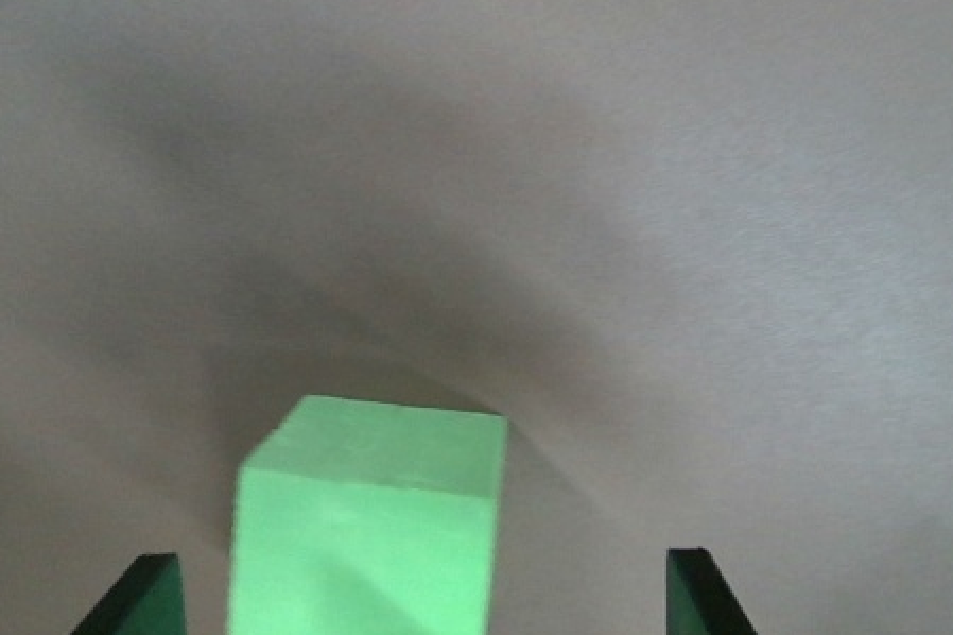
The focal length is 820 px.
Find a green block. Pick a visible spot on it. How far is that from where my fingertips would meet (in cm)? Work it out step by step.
Where the fingertips would meet: pixel (426, 559), depth ≈ 16.4 cm
Green block: pixel (370, 500), depth ≈ 18.2 cm
Forward = object depth - fingertip depth = 18.2 - 16.4 = 1.8 cm
Right of the fingertips ≈ -1.4 cm
Down from the fingertips ≈ -0.7 cm
Straight-line distance = sqrt(forward^2 + right^2 + down^2) = sqrt(1.8^2 + (-1.4)^2 + (-0.7)^2) = 2.4 cm
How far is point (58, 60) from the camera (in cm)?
23.9
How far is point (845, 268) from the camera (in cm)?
22.7
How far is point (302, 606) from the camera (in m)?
0.186
